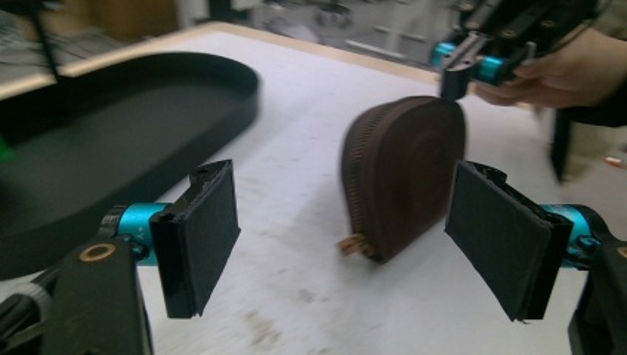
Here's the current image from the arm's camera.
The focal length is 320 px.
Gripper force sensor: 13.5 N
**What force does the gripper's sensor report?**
13.5 N

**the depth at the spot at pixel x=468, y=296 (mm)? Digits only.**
191

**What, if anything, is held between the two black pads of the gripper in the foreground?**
Nothing

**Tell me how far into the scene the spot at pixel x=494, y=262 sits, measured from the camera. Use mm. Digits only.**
83

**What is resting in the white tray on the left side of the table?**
The tray is black, not white.

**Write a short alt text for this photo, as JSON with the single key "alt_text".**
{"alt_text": "A view between two black gripper pads of a zipped case on a white tabletop, with a dark tray to the left and a hand at the upper right."}

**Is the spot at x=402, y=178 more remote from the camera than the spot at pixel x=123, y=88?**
nope

